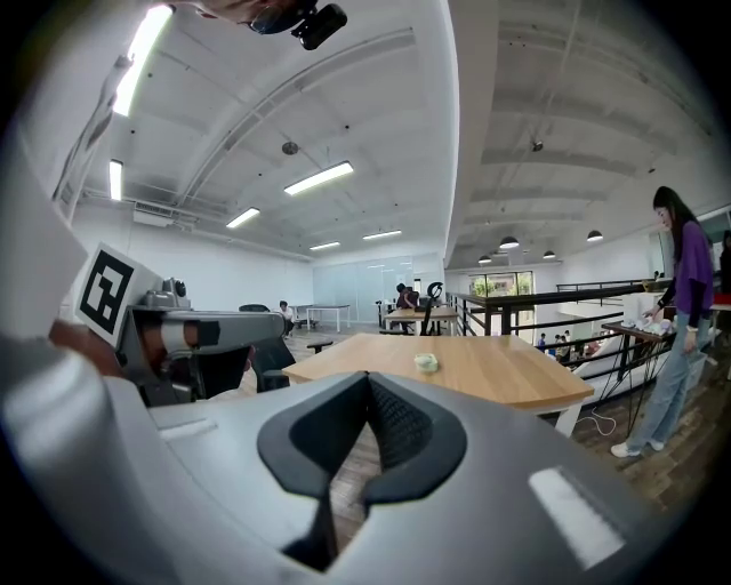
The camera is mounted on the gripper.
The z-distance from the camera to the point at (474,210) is 14.8ft.
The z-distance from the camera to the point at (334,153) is 8.6ft.
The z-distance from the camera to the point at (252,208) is 9.1ft.
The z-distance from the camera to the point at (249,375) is 6.9ft.
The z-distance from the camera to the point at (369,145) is 8.2ft.
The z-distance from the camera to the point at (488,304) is 3.6ft.
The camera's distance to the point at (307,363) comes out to 2.6ft.
